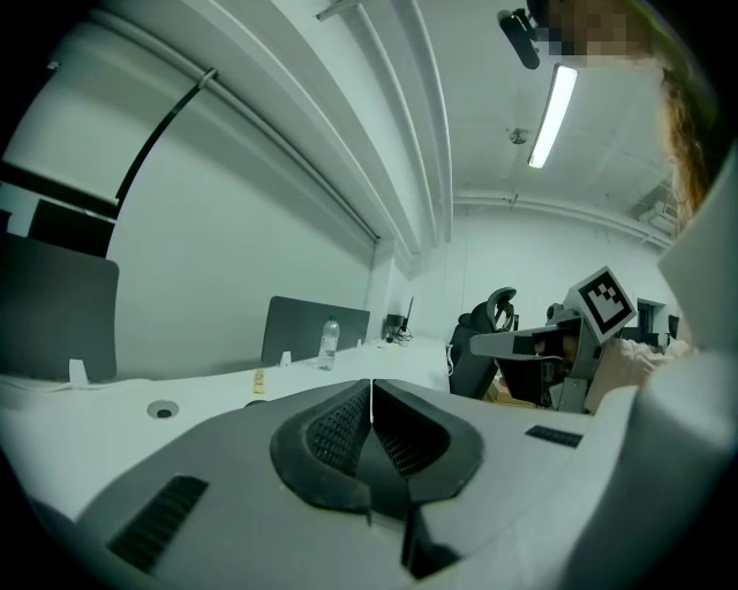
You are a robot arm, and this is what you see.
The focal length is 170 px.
Measured from the camera, is pixel x=351, y=396 farther than pixel x=215, y=354? (yes/no)

no

closer one? pixel x=477, y=352 / pixel x=390, y=149

pixel x=477, y=352

camera to pixel x=376, y=173 distance pls
(in mm) Digits only.

1143

pixel x=421, y=279 or pixel x=236, y=377 nearer to camera

pixel x=236, y=377

